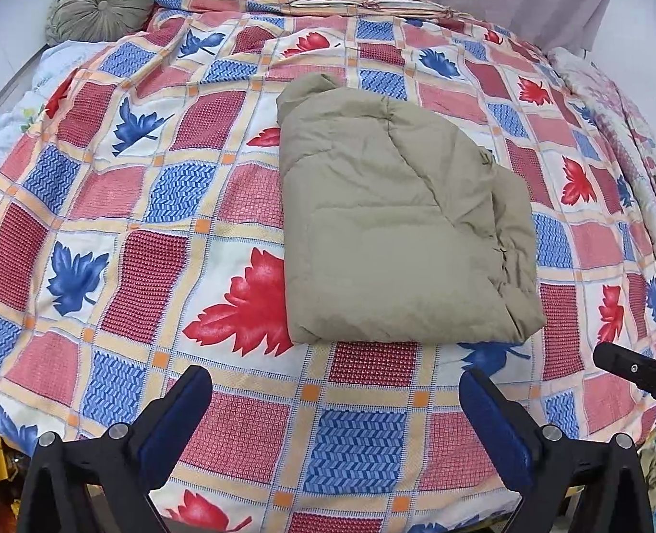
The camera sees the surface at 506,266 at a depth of 286 millimeters.
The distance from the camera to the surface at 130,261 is 324 millimeters.
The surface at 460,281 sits 244 millimeters from the camera.
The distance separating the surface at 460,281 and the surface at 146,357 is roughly 337 millimeters.
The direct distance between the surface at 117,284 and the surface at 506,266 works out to 473 millimeters.
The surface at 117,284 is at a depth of 316 millimeters.
